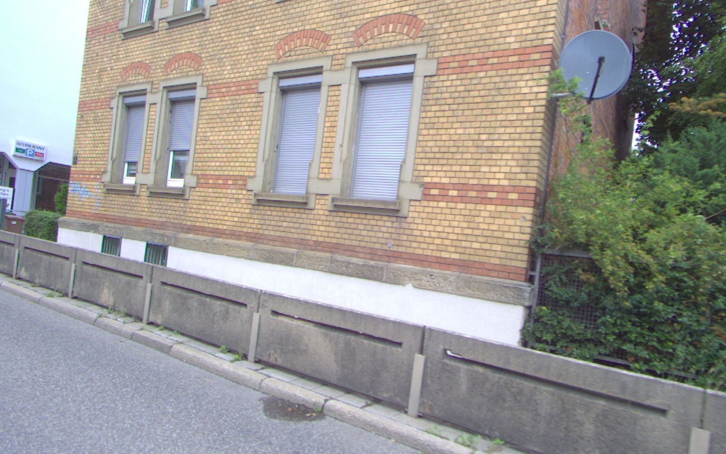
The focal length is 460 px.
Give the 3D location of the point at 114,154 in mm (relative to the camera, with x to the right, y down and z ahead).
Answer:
(-5506, -1544, 10796)

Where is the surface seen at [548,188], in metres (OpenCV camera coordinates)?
(2.33, -0.47, 5.71)

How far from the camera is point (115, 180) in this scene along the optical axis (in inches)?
425

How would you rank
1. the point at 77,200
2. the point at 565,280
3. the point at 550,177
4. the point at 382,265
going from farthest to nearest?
the point at 77,200, the point at 382,265, the point at 550,177, the point at 565,280

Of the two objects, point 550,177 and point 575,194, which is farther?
point 550,177

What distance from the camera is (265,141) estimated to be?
26.3ft

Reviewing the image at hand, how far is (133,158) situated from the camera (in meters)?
10.7

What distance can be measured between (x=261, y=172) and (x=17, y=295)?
4489mm

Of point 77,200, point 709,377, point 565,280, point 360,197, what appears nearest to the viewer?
point 709,377

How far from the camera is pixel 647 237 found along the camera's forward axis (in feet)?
15.7

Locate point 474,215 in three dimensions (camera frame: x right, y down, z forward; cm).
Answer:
(140, -14, 573)

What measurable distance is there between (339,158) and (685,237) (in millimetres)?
4564

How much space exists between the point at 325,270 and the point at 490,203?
8.65 feet

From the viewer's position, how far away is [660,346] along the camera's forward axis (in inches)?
177

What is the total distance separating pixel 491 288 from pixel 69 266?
6770 millimetres

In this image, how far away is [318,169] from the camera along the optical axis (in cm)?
725

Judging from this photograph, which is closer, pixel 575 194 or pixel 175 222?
pixel 575 194

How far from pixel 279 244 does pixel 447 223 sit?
2977 mm

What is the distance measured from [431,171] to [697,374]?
3663 mm

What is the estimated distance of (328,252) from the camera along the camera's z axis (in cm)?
702

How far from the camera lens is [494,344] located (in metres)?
5.31

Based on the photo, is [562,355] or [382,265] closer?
[562,355]

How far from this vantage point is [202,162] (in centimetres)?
894
